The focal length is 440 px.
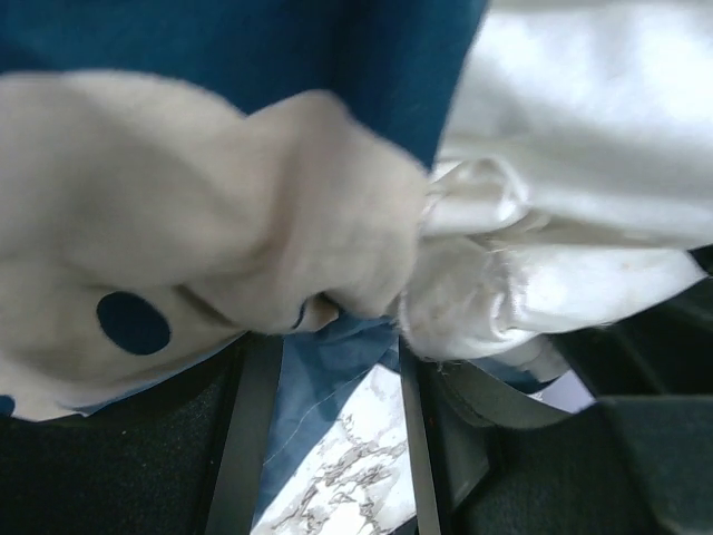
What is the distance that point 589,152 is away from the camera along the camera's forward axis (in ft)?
0.254

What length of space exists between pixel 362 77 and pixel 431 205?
3.1 centimetres

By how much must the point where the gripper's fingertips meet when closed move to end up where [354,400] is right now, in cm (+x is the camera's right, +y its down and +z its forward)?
(0.3, 7.5, 17.2)

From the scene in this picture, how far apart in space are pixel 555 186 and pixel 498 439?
5.8 cm

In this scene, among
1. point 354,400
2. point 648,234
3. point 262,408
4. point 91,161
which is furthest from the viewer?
point 354,400

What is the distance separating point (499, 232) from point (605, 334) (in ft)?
0.235

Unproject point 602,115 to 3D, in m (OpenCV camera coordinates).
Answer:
(0.040, -0.026, 0.072)

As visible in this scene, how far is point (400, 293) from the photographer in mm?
102

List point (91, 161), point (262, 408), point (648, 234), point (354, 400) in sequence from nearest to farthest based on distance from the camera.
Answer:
point (91, 161)
point (648, 234)
point (262, 408)
point (354, 400)

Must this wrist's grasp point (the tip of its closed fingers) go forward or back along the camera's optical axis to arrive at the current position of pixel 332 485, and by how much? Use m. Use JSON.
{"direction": "forward", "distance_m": 0.161}

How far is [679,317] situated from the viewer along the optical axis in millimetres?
115

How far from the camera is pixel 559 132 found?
75mm

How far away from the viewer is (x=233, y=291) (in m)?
0.091

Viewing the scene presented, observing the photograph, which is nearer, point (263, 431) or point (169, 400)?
point (169, 400)

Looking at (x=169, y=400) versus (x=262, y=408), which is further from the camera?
(x=262, y=408)

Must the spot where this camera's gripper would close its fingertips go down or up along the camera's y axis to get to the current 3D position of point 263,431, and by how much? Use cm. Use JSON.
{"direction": "down", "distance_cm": 2.4}

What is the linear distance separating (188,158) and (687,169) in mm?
86

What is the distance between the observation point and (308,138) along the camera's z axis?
73mm

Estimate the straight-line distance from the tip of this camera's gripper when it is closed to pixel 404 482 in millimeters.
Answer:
295

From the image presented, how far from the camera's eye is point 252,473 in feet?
0.345

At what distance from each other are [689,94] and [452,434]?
0.067 meters

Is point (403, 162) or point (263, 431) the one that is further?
point (263, 431)

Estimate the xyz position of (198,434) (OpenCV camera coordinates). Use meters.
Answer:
(-0.026, 0.026, 0.070)

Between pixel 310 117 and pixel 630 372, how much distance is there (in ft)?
0.414

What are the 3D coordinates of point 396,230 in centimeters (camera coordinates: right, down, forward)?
(0.7, -0.8, 8.2)

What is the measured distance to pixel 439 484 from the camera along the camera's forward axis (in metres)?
0.078

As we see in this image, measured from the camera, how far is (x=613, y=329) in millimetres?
132
